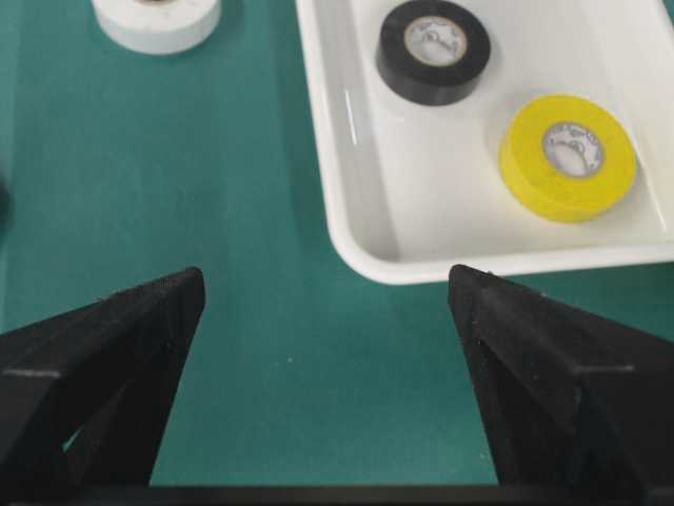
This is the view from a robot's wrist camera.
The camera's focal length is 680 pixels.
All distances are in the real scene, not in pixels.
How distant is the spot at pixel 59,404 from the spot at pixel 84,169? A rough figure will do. About 30 cm, straight-line.
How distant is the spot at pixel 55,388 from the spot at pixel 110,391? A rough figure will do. About 2 cm, straight-line.
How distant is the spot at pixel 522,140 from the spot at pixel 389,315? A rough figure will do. About 13 cm, straight-line.
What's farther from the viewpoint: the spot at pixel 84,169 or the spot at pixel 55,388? The spot at pixel 84,169 sits farther back.
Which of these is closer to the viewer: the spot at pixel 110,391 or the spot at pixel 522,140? Should be the spot at pixel 110,391.
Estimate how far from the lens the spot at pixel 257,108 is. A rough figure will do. Around 39 cm.
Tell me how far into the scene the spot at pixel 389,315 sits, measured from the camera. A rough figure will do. I'd estimate 35 cm.
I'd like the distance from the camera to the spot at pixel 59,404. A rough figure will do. Estimated at 9 cm.
